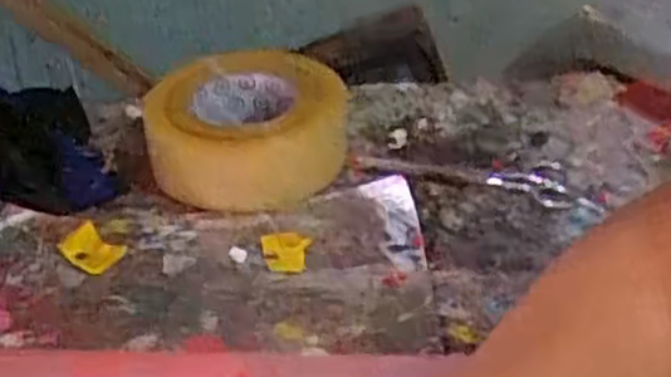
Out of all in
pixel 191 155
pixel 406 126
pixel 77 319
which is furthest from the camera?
pixel 406 126

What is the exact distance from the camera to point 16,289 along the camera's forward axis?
57.4 cm

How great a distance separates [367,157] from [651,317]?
0.38 meters

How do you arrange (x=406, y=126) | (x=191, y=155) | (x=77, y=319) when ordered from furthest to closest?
1. (x=406, y=126)
2. (x=191, y=155)
3. (x=77, y=319)

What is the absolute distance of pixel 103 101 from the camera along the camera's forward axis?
767mm

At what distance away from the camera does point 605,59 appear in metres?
1.06

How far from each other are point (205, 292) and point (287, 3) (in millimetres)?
654

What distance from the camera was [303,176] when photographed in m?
0.66

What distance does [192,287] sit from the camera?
57.0 cm

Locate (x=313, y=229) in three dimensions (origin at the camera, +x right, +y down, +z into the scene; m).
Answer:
(-0.015, 0.027, 0.615)

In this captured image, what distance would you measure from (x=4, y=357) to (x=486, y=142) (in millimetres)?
414

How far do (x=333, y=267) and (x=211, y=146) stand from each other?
0.397 ft

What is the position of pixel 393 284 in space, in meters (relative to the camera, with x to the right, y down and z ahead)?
(0.035, 0.059, 0.573)

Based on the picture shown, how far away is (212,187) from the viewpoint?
64.2 centimetres

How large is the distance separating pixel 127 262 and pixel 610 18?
63.9 cm

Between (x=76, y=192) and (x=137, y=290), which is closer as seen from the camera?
(x=137, y=290)

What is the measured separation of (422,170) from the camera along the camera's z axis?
67.1cm

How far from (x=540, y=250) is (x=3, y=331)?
0.34 meters

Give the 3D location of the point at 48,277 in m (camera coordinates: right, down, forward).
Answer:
(-0.188, 0.058, 0.584)

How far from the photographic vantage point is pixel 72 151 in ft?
2.22

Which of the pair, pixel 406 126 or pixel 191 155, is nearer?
pixel 191 155

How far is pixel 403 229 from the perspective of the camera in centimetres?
60.3

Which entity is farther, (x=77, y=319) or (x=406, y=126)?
(x=406, y=126)
